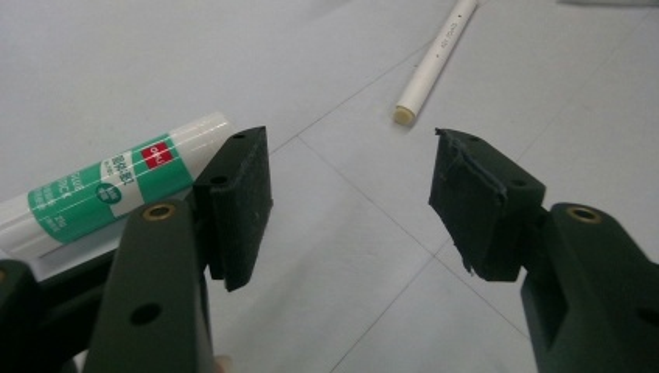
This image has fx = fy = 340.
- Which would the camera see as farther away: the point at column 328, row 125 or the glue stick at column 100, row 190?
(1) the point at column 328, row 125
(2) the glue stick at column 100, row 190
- (1)
